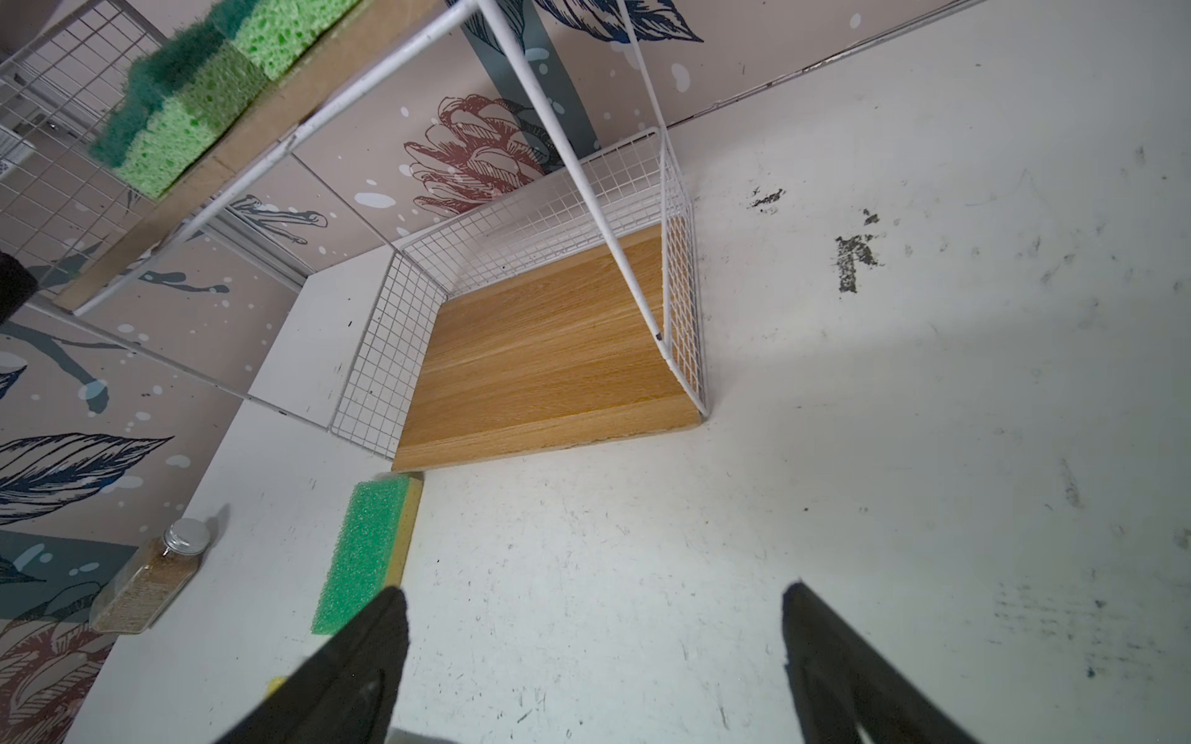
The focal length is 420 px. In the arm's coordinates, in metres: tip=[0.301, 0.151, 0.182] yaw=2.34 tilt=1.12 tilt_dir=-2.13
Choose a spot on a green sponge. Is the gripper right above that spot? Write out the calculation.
Green sponge: at (382, 507)
Spot straight below the gripper: (732, 641)
Offset right in the picture ≈ -0.277 m
Offset up in the picture ≈ 0.100 m
Picture right, in the arm's axes = (cos(yaw), sin(yaw)) = (cos(2.34), sin(2.34)) = (-0.696, 0.718)
Picture up, in the arm's axes = (-sin(yaw), cos(yaw)) = (-0.718, -0.696)
Move = offset right × picture right + offset up × picture up = -0.277 × (-0.696, 0.718) + 0.100 × (-0.718, -0.696) = (0.121, -0.268) m
Goal = tip + move = (0.301, 0.151) + (0.121, -0.268) = (0.422, -0.117) m
Distance to move = √(0.121² + (-0.268)²) = 0.294 m
Lined up (within 0.02 m)? 0.294 ≥ 0.02, so no
